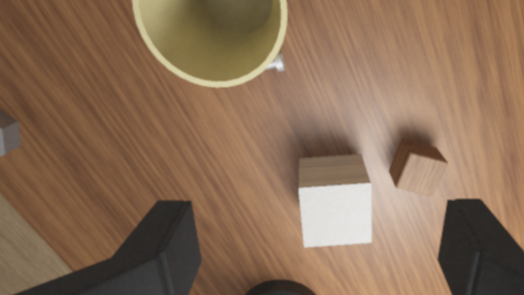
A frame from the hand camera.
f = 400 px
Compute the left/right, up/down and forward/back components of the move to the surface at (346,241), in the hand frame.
Right: 2.3 cm, down: 12.7 cm, forward: 16.3 cm
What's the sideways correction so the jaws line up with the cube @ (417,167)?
Right: 8.1 cm
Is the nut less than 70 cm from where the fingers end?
Yes
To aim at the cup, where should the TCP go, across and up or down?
Left: 8.1 cm, up: 5.1 cm
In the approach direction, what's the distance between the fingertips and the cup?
21.4 cm
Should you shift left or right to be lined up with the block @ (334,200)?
Right
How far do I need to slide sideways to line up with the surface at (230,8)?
Left: 6.5 cm
